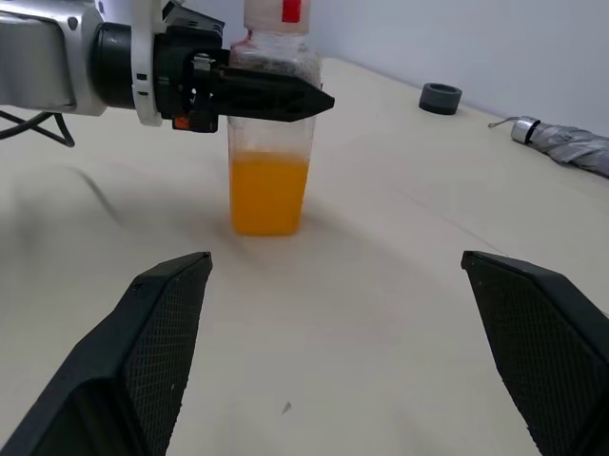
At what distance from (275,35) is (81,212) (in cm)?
20.8

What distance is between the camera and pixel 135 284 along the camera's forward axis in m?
0.07

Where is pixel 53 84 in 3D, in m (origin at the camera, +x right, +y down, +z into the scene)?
(-0.143, -0.085, 0.216)

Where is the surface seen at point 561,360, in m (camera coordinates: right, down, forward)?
(0.047, 0.023, 0.066)

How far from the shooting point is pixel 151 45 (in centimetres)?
21.4

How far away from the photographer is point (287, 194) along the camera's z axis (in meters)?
0.29

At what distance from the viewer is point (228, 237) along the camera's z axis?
0.30 meters

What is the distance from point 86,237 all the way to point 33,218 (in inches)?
2.05

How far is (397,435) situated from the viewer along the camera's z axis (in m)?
0.18

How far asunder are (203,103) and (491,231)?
0.902 ft

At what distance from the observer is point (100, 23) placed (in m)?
0.22

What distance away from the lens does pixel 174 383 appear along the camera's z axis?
75 millimetres

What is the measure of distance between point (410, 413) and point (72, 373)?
0.578 ft

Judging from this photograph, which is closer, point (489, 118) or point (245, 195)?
point (245, 195)

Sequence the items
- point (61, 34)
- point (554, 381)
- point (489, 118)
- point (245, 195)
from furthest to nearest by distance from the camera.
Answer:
1. point (489, 118)
2. point (245, 195)
3. point (61, 34)
4. point (554, 381)

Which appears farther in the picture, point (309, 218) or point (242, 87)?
point (309, 218)

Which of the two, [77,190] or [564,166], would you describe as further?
[564,166]

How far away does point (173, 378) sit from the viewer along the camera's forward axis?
75mm

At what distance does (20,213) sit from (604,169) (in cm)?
63.3

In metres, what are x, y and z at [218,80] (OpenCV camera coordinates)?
(-0.048, -0.089, 0.222)

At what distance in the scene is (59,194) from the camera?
1.058 feet

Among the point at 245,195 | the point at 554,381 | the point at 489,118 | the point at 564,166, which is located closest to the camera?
the point at 554,381

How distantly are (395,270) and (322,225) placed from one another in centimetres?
7.4
